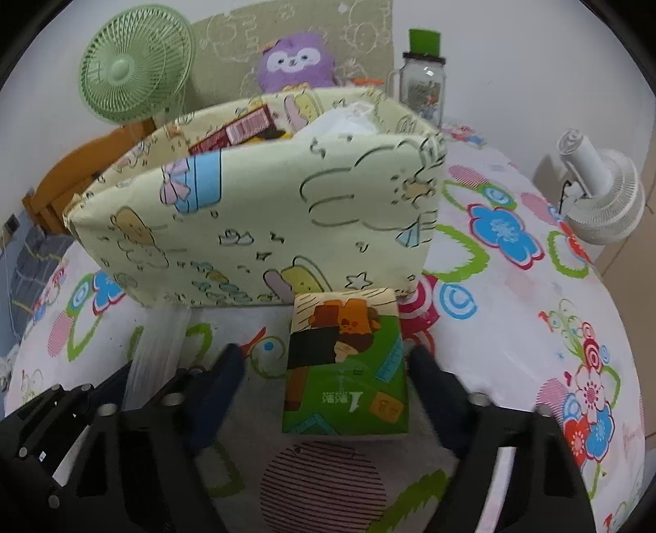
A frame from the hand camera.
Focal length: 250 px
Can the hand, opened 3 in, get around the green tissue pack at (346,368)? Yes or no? Yes.
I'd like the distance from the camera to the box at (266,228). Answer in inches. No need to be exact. 4 in.
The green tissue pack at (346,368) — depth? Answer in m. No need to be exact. 0.10 m.
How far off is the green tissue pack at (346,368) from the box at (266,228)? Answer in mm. 66 mm.
